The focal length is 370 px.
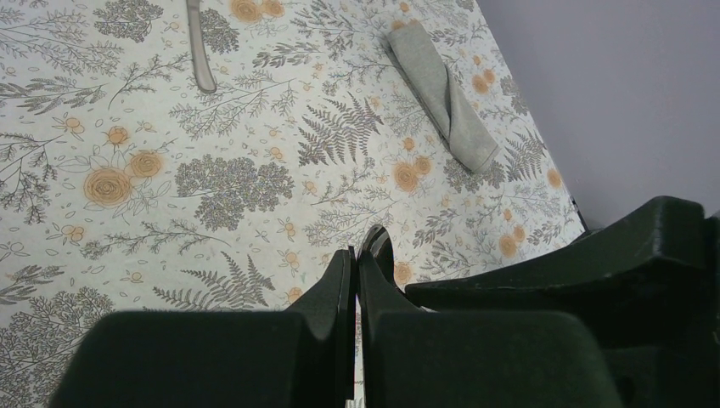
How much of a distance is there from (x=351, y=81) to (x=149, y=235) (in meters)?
0.34

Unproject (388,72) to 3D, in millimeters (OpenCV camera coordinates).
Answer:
(42, -214, 577)

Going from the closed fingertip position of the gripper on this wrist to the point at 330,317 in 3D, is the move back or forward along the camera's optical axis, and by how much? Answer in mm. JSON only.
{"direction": "back", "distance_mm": 71}

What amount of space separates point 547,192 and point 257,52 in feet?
1.86

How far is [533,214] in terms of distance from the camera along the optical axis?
66.3 centimetres

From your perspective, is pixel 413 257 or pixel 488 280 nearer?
pixel 488 280

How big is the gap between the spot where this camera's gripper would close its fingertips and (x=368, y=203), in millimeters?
349

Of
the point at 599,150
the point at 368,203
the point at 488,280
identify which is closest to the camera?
the point at 488,280

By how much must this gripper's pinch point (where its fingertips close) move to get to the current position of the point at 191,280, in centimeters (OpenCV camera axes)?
(-17.2, 5.6, 22.2)

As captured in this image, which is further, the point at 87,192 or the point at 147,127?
the point at 147,127

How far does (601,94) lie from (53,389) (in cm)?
85.8

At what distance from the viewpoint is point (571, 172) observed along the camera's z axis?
0.79 metres

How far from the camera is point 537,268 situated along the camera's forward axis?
136 mm

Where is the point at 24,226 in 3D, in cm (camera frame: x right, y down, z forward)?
(-29.8, 1.6, 31.9)

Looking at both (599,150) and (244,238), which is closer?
(244,238)

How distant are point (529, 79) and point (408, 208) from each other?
48.1cm

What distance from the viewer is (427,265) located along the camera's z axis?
519mm

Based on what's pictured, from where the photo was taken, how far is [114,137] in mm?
370

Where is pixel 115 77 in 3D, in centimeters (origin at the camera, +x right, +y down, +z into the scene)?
(-26.2, -13.8, 38.4)

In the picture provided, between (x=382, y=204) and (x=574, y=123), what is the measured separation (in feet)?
1.66

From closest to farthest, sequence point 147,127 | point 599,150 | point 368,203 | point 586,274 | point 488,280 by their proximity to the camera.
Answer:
1. point 586,274
2. point 488,280
3. point 147,127
4. point 368,203
5. point 599,150

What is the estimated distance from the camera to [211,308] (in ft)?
1.23

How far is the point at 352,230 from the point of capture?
1.562ft

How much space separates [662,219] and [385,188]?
422 millimetres

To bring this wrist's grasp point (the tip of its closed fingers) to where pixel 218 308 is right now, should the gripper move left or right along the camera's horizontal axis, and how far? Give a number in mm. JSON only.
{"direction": "left", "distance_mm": 146}

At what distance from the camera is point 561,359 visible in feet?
0.10

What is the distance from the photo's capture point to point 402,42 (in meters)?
0.57
